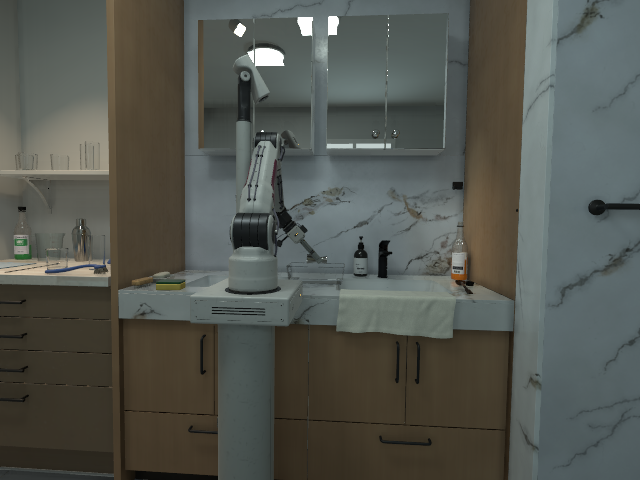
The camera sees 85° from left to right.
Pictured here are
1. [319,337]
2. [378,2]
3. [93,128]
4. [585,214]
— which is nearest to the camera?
[585,214]

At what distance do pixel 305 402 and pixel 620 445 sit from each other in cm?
102.0

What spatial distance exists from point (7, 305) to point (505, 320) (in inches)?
75.96

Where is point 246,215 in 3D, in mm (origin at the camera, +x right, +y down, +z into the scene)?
(-215, -72, 1014)

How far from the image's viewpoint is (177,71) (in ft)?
5.82

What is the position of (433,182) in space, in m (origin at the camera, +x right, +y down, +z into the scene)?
(0.583, -0.295, 1.783)

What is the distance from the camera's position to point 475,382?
127.5cm

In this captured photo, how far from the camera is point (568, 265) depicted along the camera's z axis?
3.497ft

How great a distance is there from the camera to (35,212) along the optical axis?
1.96 meters

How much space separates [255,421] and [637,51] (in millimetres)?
1557

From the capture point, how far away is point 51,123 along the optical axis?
6.325ft

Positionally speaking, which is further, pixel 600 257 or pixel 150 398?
pixel 150 398

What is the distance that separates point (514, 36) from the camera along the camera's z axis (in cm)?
126.6

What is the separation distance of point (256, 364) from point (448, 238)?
121.8 cm

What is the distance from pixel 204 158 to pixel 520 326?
1641 millimetres

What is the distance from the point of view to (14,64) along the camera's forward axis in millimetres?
1899

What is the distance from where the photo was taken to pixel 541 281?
42.27 inches

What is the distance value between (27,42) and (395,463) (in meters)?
2.78

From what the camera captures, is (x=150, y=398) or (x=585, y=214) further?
(x=150, y=398)

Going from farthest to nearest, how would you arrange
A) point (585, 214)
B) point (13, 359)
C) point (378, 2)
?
point (378, 2) > point (13, 359) > point (585, 214)

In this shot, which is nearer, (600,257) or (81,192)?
(600,257)

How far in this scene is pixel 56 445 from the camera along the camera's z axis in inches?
55.70

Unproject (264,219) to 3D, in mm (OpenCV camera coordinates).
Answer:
(-160, -59, 1001)
